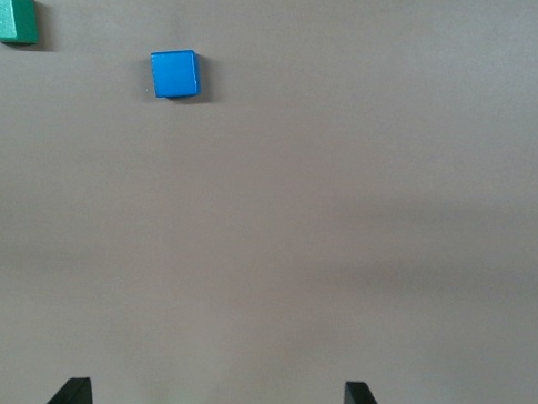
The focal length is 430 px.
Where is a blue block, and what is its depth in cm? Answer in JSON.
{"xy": [175, 69], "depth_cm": 50.0}
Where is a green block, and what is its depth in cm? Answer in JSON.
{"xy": [2, 13], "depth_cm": 47.9}
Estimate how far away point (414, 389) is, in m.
0.70
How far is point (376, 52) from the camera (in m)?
0.54
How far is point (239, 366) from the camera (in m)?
0.69
